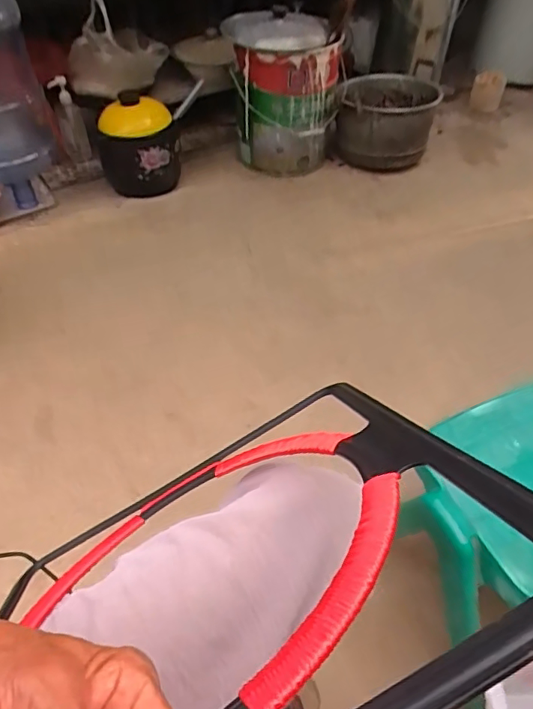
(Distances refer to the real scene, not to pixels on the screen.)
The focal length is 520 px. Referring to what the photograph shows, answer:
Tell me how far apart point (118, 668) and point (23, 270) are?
1.22 metres

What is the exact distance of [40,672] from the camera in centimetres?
17.3

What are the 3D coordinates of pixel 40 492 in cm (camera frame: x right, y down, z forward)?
(-40.6, 24.8, 90.1)

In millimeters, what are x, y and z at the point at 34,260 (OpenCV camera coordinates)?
(-588, -235, 1312)

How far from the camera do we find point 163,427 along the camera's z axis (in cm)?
100.0

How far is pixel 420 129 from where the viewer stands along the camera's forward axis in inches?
58.06

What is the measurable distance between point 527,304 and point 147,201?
1008 millimetres

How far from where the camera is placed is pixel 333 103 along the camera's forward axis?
4.774 feet

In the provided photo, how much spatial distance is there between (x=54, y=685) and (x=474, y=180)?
1.63 meters

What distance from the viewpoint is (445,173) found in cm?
156.1

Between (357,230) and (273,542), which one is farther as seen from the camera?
(357,230)

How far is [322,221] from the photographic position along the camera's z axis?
1.43 metres

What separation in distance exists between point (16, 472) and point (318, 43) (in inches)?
47.90

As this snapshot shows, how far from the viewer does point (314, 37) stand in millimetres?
1341

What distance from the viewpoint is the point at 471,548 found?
57.0 centimetres

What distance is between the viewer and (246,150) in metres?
1.57

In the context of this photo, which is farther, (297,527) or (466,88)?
(466,88)

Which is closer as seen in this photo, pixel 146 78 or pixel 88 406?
pixel 88 406

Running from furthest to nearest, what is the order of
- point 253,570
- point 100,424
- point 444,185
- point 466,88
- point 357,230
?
point 466,88 → point 444,185 → point 357,230 → point 100,424 → point 253,570

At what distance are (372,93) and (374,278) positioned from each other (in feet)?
1.96

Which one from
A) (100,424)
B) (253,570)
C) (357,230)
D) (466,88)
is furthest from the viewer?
(466,88)

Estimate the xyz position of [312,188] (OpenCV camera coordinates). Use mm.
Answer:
(132, -477, 1535)

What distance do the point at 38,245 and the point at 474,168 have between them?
4.171ft
